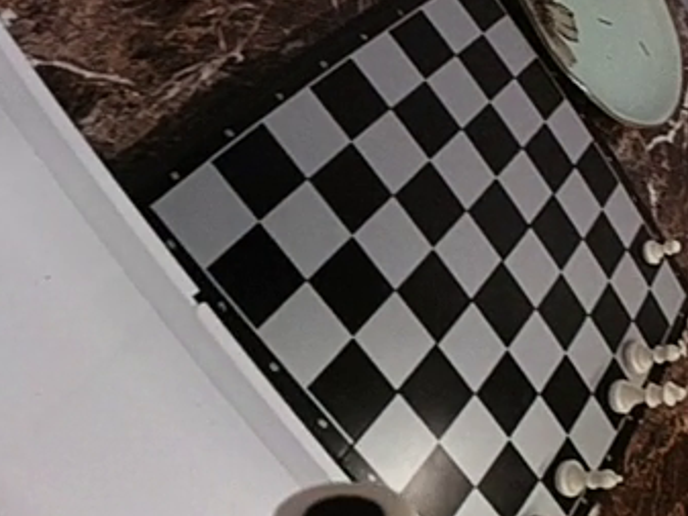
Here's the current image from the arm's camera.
For point 239,19 versus point 99,272, closer to the camera is point 99,272.
Seen from the camera, point 101,488 lies at a depth of 241 mm.
The camera is separated from point 444,272 by 331 mm.
The camera sees point 299,466 at a depth of 266 mm.
In this image, the depth of point 158,376 is roughly 262 mm.
